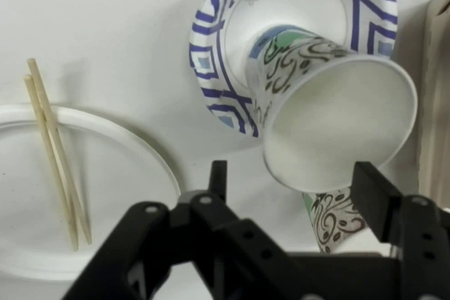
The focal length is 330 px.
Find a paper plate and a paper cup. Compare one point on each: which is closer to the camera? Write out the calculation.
Paper plate: pixel (1, 224), depth: about 32.5 cm
Paper cup: pixel (329, 134), depth: about 19.0 cm
Comparison: 19.0 < 32.5
Closer to the camera: paper cup
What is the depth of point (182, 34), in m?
0.248
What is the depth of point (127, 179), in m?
0.319
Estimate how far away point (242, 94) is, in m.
0.274
